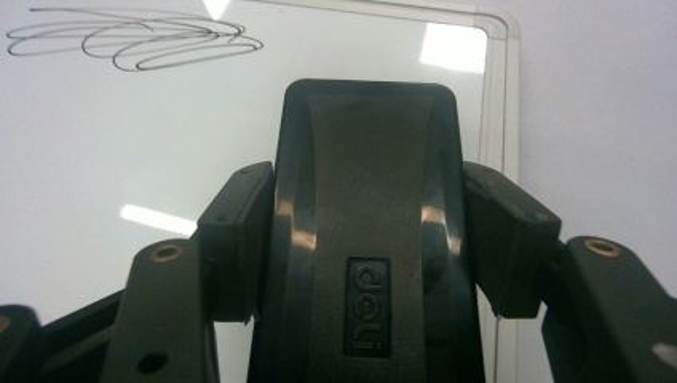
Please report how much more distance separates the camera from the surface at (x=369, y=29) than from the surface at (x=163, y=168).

~0.039 m

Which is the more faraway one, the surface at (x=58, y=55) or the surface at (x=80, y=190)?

the surface at (x=58, y=55)

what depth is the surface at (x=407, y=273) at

~0.077 m

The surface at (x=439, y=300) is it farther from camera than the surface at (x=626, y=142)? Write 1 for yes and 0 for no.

0

